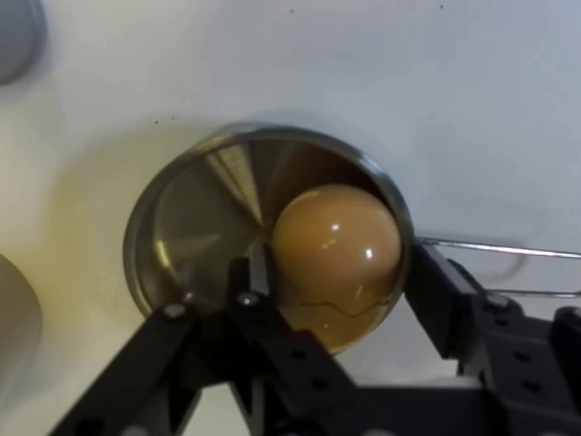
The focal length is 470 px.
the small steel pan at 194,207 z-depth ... 0.173 m
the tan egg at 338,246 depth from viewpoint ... 0.151 m
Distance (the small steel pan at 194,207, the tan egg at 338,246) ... 0.056 m
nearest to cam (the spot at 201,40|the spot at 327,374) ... The spot at 327,374
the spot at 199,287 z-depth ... 0.184 m
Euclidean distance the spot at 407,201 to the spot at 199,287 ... 0.086 m
